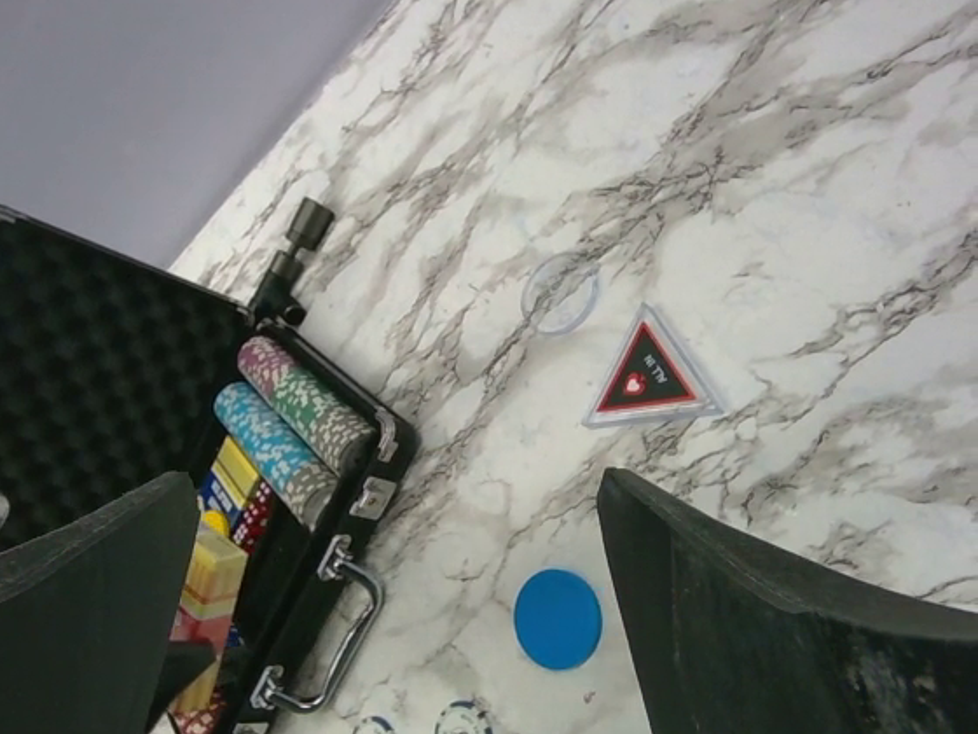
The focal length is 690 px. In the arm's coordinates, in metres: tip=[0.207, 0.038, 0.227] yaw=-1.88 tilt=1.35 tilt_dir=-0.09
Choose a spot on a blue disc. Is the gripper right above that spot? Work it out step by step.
Blue disc: at (556, 614)
Spot straight below the gripper: (759, 579)
Gap right in the picture ≈ -0.102 m
Gap up in the picture ≈ -0.007 m
Picture right, in the arm's axes = (cos(yaw), sin(yaw)) = (cos(-1.88), sin(-1.88)) = (-0.304, -0.953)
Picture up, in the arm's axes = (-sin(yaw), cos(yaw)) = (0.953, -0.304)
Move = gap right * picture right + gap up * picture up = -0.102 * (-0.304, -0.953) + (-0.007) * (0.953, -0.304) = (0.024, 0.099) m
Target = tip + move = (0.207, 0.038) + (0.024, 0.099) = (0.231, 0.137) m
Distance to move = sqrt(0.024^2 + 0.099^2) = 0.102 m
Lined up (within 0.02 m)? 0.102 >= 0.02, so no
